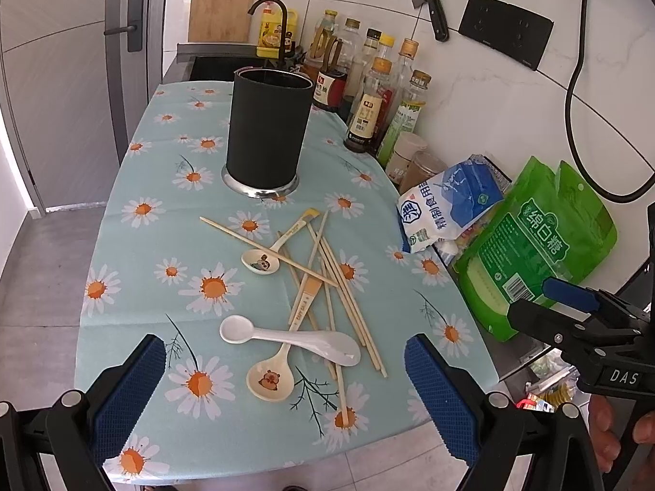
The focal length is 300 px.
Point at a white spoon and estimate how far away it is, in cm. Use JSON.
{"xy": [335, 347], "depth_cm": 26.3}
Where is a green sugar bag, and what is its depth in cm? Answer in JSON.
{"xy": [530, 234], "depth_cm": 26.9}
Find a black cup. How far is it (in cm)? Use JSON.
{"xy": [271, 100], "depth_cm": 31.5}
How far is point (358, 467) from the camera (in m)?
0.906
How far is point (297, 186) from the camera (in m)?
0.451
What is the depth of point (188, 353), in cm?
25.5
